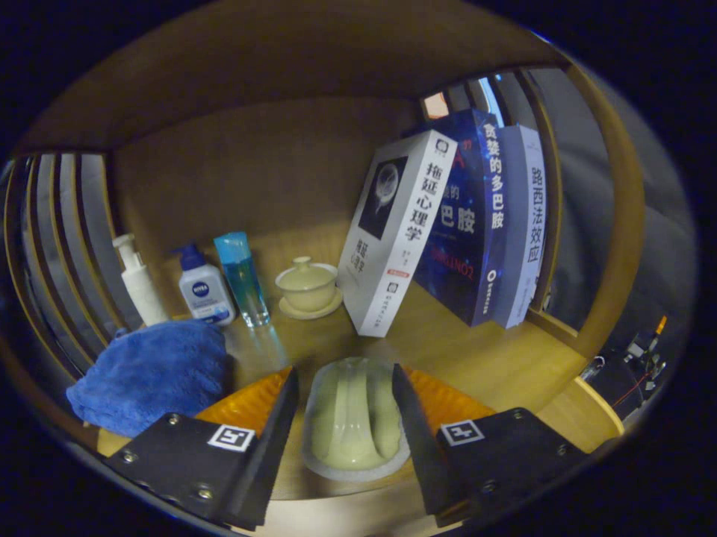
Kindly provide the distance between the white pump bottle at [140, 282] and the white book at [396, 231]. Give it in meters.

Around 0.332 m.

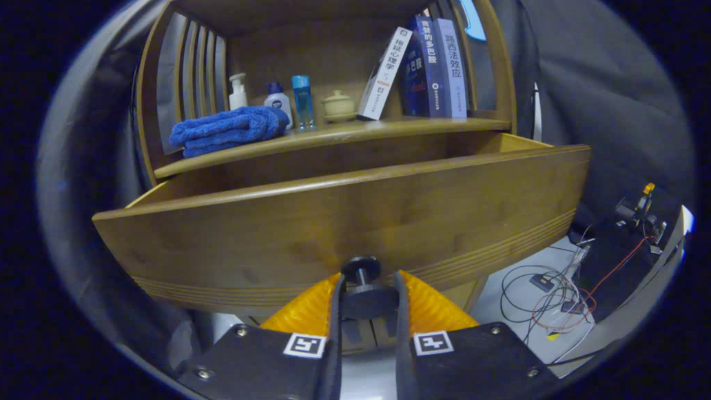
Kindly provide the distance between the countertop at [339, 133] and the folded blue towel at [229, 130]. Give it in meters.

Around 0.166 m.

